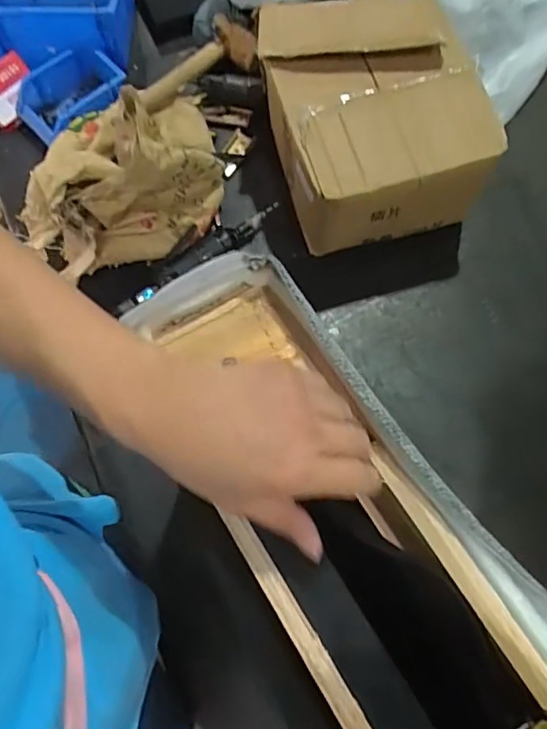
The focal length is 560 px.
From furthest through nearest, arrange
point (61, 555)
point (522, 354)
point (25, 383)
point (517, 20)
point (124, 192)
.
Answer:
point (25, 383)
point (517, 20)
point (522, 354)
point (124, 192)
point (61, 555)

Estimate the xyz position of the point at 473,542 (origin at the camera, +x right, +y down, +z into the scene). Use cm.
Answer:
(12.5, 11.2, 35.8)

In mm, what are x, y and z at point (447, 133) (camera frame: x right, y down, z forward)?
(244, -325, 786)

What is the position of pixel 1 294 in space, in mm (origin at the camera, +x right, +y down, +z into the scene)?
(-143, -37, 290)

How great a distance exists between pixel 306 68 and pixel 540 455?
0.671 meters

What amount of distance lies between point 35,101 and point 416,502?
0.996 metres

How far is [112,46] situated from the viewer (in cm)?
98.6

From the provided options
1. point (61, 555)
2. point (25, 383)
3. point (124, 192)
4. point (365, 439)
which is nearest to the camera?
point (365, 439)

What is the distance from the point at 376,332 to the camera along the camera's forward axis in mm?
917

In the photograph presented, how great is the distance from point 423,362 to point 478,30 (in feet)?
1.828

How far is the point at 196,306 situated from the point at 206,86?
767 mm

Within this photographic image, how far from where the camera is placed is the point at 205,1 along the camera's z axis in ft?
3.373

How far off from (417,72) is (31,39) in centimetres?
65.4

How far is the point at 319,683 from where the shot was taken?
33.7cm

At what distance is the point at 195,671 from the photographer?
0.788m

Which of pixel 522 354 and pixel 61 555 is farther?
pixel 522 354

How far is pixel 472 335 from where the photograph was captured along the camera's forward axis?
90.1 centimetres

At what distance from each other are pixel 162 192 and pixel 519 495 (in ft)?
2.370

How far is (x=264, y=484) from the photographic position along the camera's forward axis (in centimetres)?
31.0

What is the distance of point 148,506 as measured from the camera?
0.836m

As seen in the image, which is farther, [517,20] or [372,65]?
[517,20]

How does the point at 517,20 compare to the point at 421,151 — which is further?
the point at 517,20

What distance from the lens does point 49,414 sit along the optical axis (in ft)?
4.383
